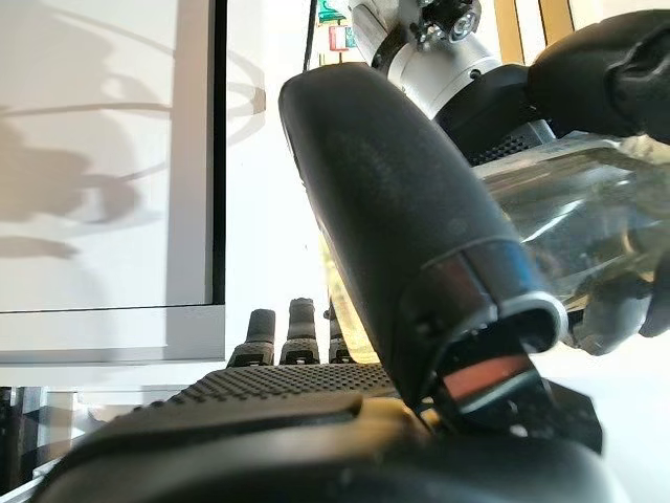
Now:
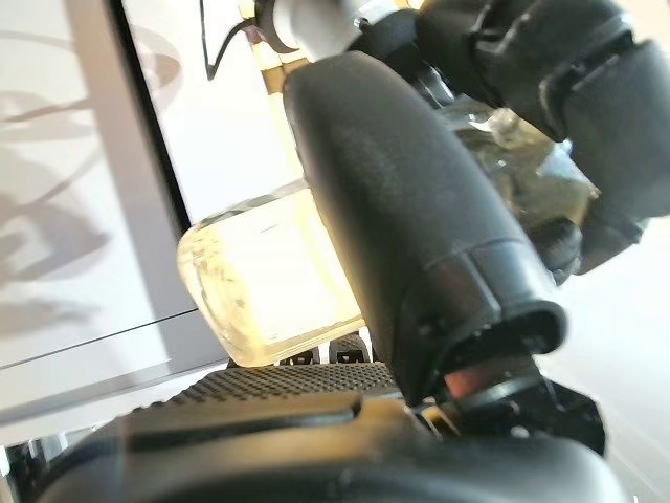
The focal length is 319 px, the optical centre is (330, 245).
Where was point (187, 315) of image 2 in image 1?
[196, 308]
